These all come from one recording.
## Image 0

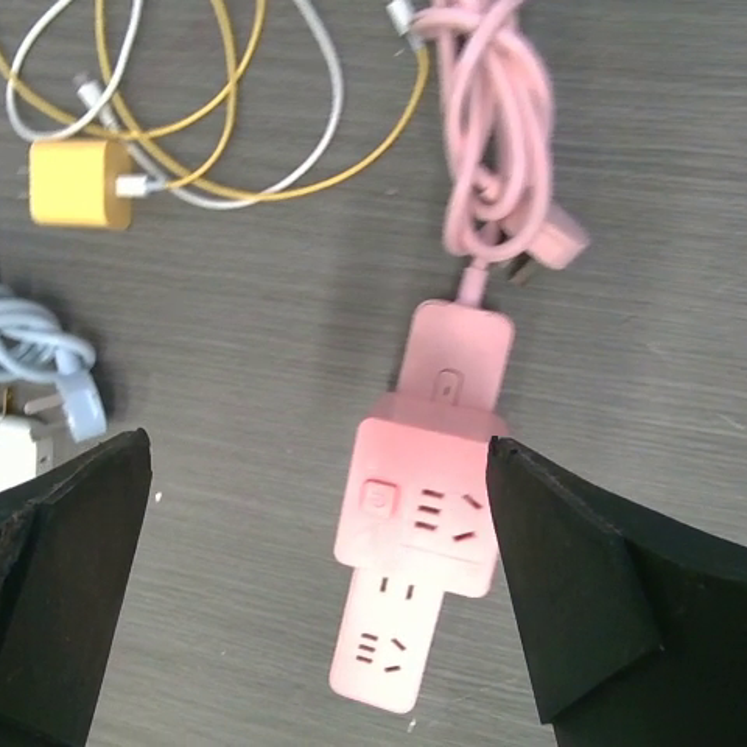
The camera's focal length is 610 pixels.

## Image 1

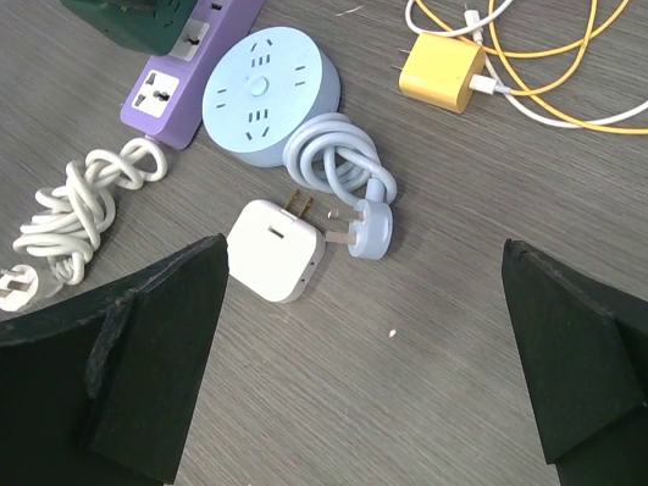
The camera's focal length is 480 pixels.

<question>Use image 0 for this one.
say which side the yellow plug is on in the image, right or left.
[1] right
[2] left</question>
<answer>[2]</answer>
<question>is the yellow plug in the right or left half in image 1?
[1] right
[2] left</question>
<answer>[1]</answer>
